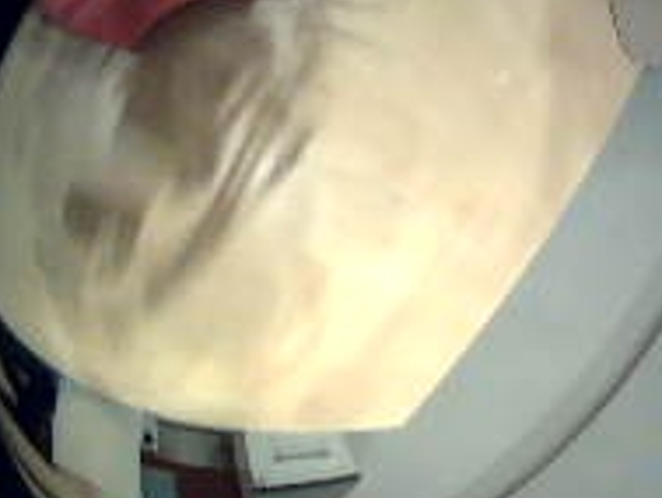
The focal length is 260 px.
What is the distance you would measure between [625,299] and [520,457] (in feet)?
1.655

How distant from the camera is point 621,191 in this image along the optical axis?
0.386 metres

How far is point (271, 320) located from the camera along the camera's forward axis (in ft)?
0.573

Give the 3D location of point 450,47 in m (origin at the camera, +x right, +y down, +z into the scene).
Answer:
(0.057, -0.117, 0.116)

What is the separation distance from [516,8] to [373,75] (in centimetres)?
11.8

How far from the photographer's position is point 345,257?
167 millimetres

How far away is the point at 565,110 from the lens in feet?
0.476

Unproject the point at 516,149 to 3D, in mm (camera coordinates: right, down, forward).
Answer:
(133, -78, 155)

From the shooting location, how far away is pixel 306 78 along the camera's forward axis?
11.6cm

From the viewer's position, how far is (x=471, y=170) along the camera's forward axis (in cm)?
15.6

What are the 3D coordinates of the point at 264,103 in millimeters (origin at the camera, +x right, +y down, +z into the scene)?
(-35, -66, 119)

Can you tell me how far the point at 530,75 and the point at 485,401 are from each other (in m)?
0.793

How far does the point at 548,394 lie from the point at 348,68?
761mm

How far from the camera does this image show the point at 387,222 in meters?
0.162

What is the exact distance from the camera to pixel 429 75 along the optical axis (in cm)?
12.3

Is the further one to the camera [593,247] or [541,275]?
[541,275]

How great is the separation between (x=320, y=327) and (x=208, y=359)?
0.269ft

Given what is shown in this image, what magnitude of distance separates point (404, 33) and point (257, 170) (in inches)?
4.03

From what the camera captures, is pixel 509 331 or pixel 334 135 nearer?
pixel 334 135

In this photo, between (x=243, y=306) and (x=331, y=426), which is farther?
(x=331, y=426)

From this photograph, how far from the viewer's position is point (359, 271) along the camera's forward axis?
0.174m
